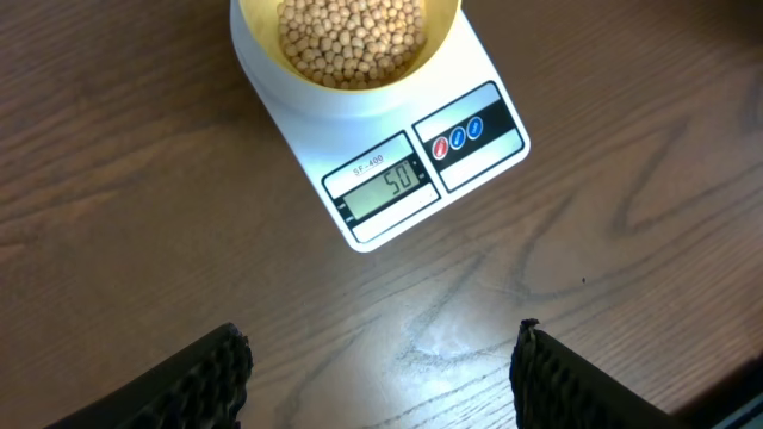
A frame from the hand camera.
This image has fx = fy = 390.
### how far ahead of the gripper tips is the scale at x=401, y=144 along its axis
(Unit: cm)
19.1 cm

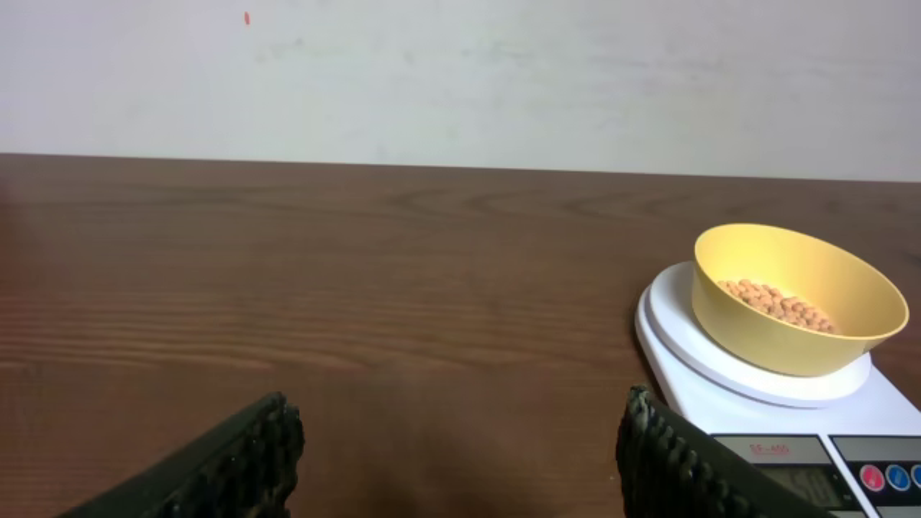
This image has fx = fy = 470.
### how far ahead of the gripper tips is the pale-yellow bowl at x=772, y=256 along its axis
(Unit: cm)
23.6 cm

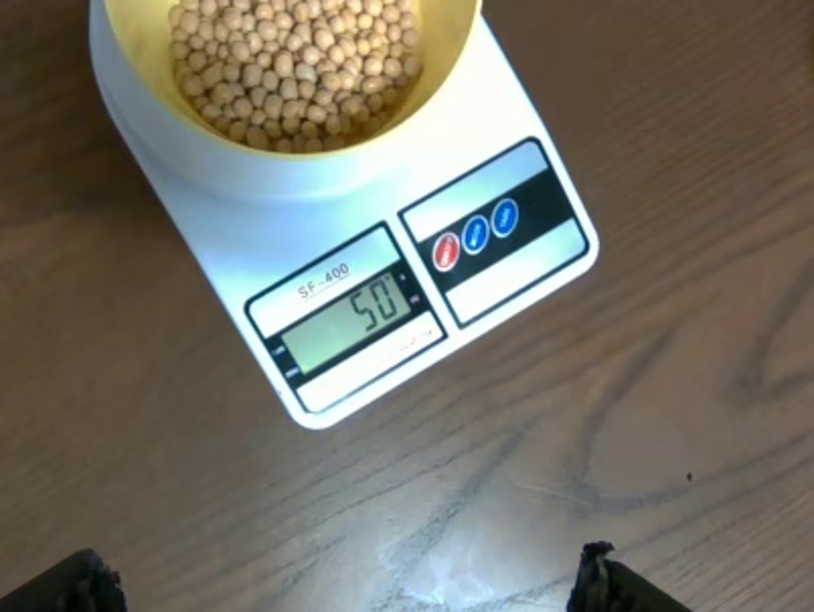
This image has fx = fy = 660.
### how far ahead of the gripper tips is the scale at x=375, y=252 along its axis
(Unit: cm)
19.0 cm

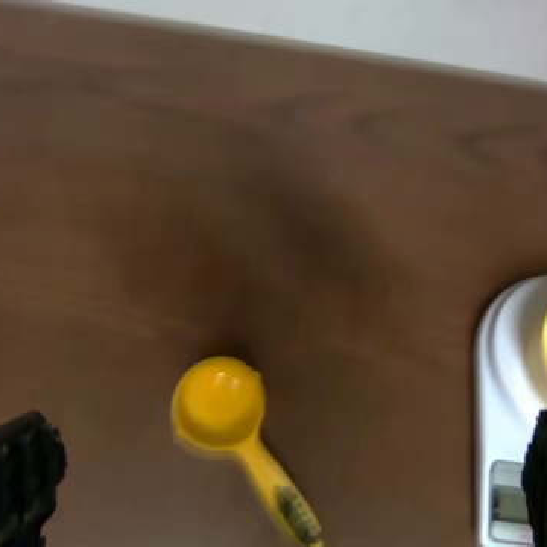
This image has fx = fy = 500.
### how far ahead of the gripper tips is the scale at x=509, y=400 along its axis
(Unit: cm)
22.7 cm

